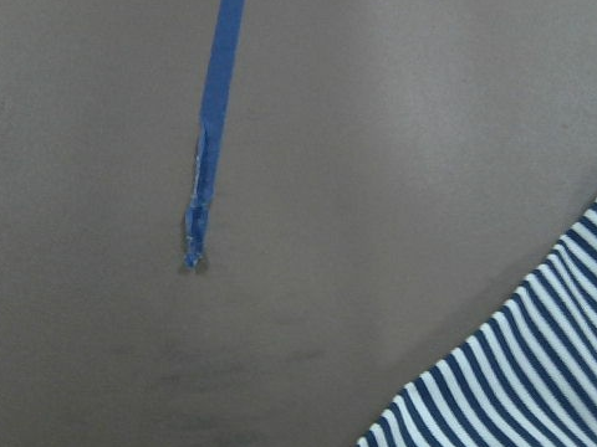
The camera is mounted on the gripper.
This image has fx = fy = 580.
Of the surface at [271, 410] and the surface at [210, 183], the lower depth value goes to the surface at [271, 410].
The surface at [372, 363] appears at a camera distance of 7.5 in.
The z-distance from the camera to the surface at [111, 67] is 9.3 in.
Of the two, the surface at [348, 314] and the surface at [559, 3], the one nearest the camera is the surface at [348, 314].
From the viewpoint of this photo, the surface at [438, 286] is 7.9 in away.
